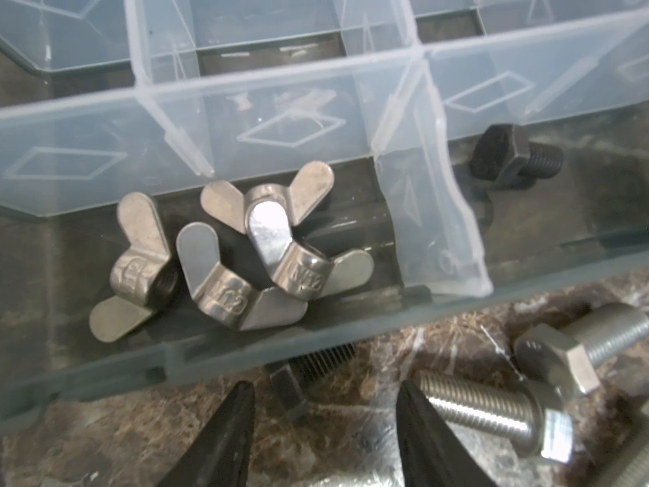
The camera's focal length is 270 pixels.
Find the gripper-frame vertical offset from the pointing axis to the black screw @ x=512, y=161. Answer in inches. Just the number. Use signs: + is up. +2.6
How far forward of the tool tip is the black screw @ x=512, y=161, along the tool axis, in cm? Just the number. 4.8
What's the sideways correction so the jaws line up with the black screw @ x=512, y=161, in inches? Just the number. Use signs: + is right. +3.0
